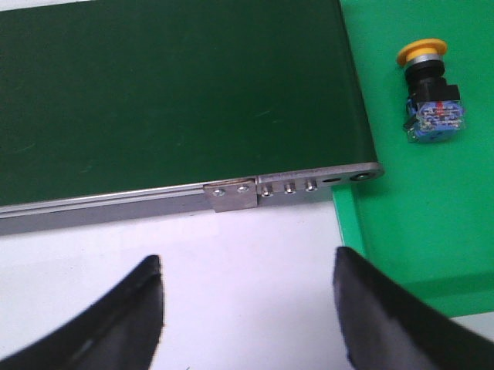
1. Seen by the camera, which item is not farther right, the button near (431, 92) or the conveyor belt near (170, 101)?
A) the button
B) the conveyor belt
B
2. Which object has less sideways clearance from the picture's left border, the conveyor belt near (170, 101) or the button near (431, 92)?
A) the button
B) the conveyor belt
B
